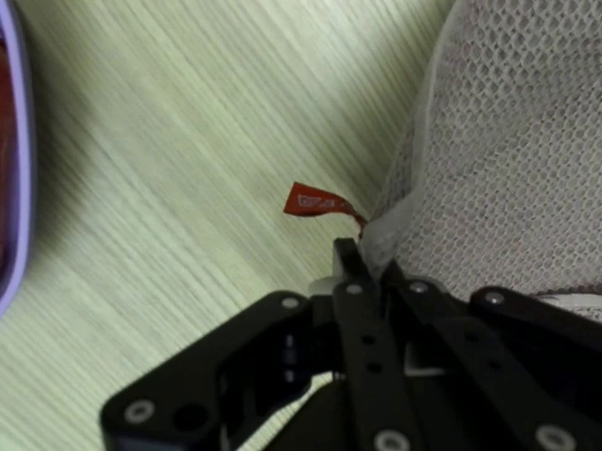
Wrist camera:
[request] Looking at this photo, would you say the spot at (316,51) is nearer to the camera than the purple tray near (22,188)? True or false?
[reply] false
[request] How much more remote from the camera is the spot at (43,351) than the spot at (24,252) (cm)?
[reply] about 5.0 cm
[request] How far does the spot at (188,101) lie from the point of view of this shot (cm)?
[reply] about 18.9 cm
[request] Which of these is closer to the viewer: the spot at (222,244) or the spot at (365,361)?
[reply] the spot at (365,361)
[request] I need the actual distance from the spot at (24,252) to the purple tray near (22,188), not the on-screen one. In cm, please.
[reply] about 2.5 cm
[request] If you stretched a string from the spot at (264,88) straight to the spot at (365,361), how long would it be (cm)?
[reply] about 13.5 cm
